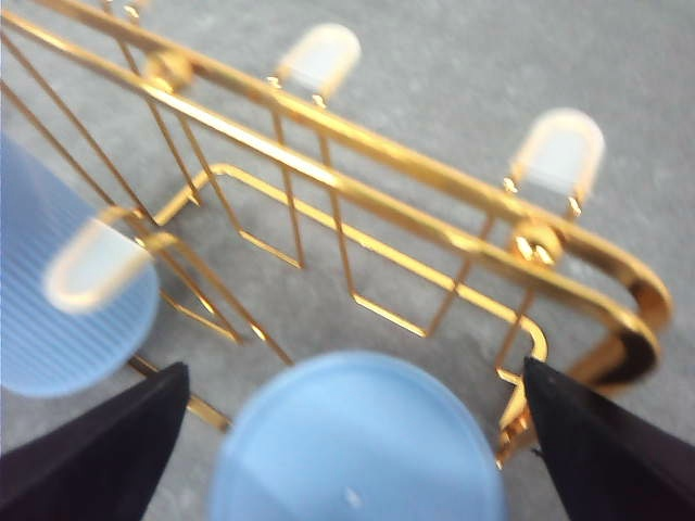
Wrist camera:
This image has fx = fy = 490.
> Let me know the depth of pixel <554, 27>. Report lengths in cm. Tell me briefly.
That's 37.3 cm.
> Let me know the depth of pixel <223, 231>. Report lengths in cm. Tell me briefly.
That's 29.9 cm.
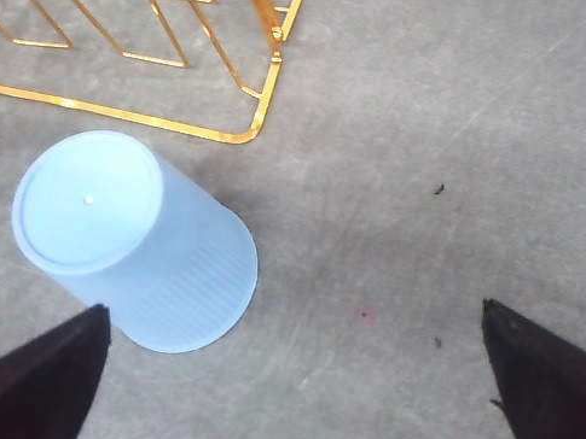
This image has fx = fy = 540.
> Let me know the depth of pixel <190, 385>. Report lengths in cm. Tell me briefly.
That's 27.8 cm.
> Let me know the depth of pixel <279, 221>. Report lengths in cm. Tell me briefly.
That's 30.0 cm.
